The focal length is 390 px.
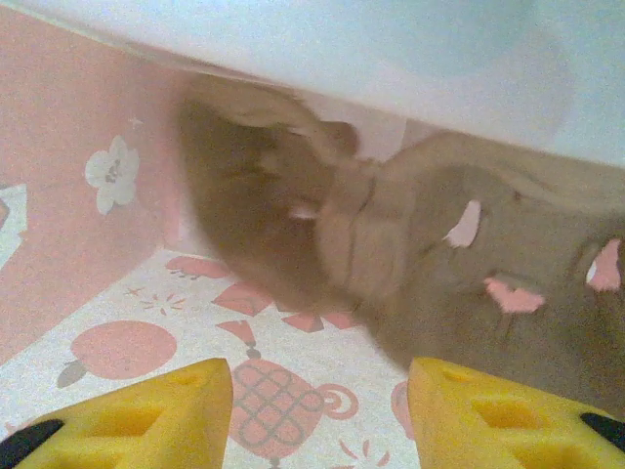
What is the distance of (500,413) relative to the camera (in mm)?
72

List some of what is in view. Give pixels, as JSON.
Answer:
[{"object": "carrier", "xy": [420, 265]}]

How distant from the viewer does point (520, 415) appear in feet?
0.23

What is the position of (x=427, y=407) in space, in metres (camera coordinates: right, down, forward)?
(0.024, 0.036, 0.080)

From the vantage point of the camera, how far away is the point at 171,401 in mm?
71

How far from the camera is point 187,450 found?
0.07 m

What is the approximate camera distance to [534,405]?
68 mm

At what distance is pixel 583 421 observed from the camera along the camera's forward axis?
0.203ft

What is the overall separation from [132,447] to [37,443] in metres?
0.01

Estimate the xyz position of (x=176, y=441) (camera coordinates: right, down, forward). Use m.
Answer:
(-0.022, 0.033, 0.061)

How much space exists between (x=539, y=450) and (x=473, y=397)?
0.01 metres

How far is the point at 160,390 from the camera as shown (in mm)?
75

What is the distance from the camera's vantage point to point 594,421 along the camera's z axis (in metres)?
0.06
